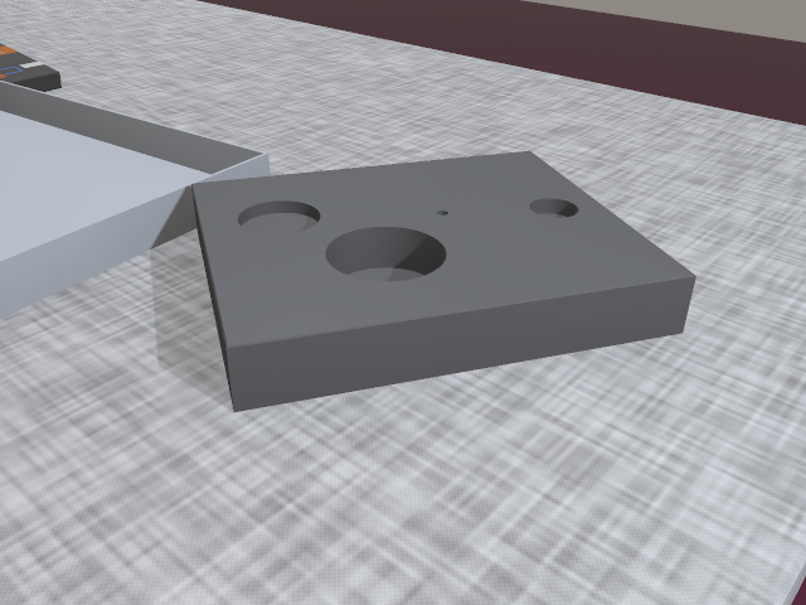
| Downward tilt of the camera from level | 31 deg |
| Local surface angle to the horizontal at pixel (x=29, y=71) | 9 deg |
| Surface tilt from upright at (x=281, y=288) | 90 deg |
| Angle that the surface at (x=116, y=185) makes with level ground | 0 deg |
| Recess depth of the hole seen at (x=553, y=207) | 7 millimeters |
